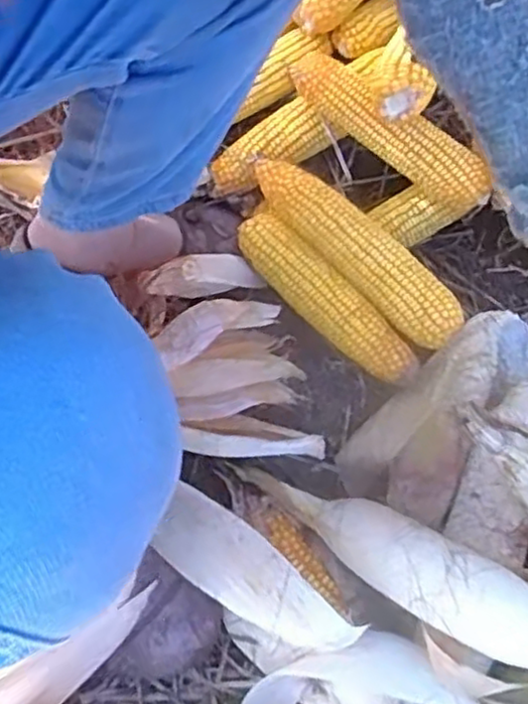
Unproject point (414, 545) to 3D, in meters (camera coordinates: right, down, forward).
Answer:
(0.110, 0.140, 0.535)

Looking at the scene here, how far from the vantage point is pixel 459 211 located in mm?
660

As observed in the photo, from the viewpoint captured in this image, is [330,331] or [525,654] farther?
[330,331]

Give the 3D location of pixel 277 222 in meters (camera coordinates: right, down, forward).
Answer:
(0.013, -0.125, 0.649)

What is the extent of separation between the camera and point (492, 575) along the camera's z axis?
20.29 inches

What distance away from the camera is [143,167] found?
51.0 cm

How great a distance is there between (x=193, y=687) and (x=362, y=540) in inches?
7.52

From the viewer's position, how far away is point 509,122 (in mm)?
214

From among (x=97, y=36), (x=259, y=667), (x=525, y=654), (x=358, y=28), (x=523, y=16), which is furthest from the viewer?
(x=358, y=28)

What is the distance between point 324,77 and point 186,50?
27.1 cm

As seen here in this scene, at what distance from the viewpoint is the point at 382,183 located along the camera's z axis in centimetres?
72.3

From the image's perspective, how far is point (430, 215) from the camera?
67.2cm

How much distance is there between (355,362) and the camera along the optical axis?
25.94 inches

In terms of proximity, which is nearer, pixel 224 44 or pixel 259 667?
pixel 224 44

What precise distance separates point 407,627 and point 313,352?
24.2cm

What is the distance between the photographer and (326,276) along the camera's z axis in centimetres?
64.2

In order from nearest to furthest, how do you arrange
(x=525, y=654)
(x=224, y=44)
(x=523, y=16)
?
(x=523, y=16), (x=224, y=44), (x=525, y=654)

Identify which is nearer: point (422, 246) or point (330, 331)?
point (330, 331)

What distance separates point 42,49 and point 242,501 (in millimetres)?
403

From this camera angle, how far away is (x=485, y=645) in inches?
20.23

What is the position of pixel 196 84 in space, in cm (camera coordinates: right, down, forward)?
(-4.2, -16.7, 41.3)

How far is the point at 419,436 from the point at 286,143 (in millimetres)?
310

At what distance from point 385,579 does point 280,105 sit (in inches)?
18.13
